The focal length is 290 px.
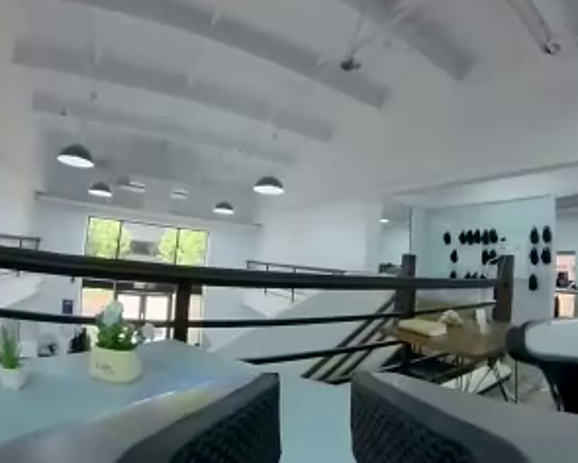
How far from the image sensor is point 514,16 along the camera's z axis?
2.067 meters

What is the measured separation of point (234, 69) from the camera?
157.30 inches

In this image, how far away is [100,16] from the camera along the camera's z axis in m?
2.888

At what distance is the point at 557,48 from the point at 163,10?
14.016ft

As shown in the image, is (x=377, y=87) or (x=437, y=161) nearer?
(x=437, y=161)

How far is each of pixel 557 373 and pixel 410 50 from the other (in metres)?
3.972

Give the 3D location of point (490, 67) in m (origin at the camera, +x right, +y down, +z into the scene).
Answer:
(2.375, -1.984, 2.812)

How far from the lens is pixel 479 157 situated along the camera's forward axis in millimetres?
2963

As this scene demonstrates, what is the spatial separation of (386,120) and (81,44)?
15.363 ft

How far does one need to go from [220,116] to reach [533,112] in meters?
4.727

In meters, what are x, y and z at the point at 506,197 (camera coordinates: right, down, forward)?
(3.599, -0.579, 4.172)

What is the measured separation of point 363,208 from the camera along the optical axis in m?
4.847

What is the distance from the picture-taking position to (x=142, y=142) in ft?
19.851

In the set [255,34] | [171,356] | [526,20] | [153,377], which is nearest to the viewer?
[153,377]

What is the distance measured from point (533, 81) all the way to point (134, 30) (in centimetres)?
476.0

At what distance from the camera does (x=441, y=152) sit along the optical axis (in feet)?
11.315

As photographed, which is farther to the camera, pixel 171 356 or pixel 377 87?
pixel 377 87

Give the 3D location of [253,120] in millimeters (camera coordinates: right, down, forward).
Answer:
(-631, -1927, 4993)

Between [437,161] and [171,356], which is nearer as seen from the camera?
[171,356]

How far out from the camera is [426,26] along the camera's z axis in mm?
2634

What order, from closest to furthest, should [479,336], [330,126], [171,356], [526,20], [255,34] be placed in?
[171,356] < [479,336] < [526,20] < [255,34] < [330,126]

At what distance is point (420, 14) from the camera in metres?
2.498

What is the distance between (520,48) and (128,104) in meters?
5.902
